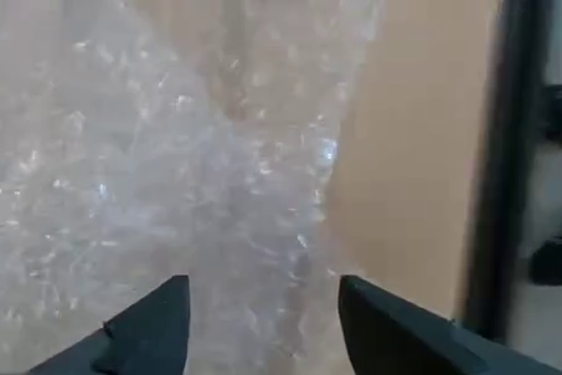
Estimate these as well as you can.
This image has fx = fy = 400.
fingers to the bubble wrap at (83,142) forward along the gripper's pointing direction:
2cm
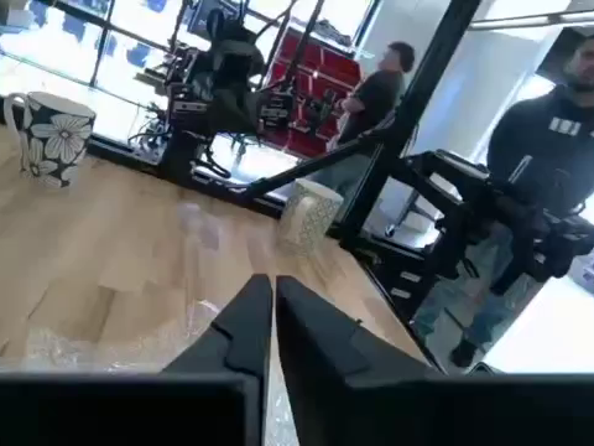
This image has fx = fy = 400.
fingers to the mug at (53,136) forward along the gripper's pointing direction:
38cm
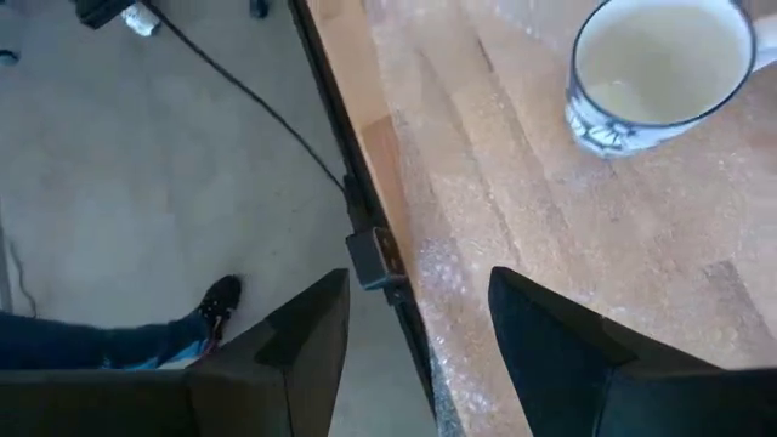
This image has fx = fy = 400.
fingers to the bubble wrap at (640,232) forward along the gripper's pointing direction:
18cm
